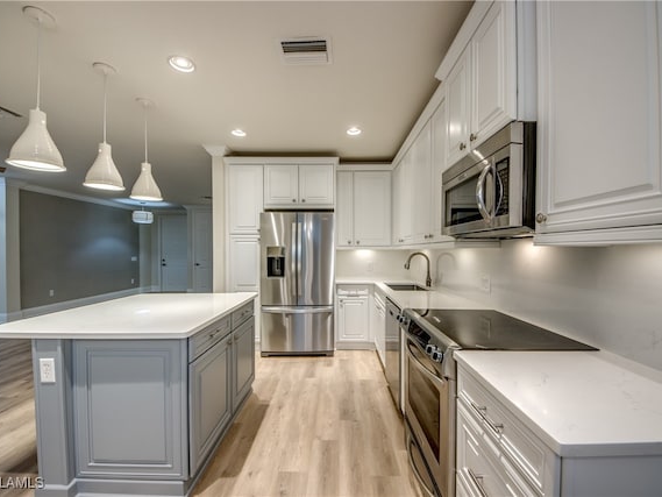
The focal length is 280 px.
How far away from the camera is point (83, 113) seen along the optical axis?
2.70m

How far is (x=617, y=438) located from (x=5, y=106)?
14.4 feet

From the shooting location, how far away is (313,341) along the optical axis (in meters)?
3.53

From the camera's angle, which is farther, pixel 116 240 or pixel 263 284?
pixel 116 240

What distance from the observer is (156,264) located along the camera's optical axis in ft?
29.3

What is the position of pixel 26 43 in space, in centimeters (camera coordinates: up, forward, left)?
(127, 179, 189)

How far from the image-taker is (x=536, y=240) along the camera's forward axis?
106cm

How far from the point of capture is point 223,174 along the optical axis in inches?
146

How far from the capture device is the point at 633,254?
986 mm

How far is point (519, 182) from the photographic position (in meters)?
1.07

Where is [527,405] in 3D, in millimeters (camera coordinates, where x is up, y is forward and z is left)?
(-426, 754, -535)

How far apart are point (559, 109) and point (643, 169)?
378 mm

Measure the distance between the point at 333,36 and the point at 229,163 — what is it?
2393 millimetres

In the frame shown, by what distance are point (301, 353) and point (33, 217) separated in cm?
613

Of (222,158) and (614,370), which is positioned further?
(222,158)

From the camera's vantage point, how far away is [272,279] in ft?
11.5

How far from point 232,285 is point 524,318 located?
3.17 m

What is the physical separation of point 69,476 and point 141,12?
2.52 m

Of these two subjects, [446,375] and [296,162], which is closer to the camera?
[446,375]

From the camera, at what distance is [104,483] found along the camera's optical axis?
5.10 ft

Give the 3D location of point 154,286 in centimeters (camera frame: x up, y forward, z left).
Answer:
(-121, 902, 558)

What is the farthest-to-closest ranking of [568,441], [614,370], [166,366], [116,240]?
1. [116,240]
2. [166,366]
3. [614,370]
4. [568,441]

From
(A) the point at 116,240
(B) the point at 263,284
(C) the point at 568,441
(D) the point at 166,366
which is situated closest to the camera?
(C) the point at 568,441
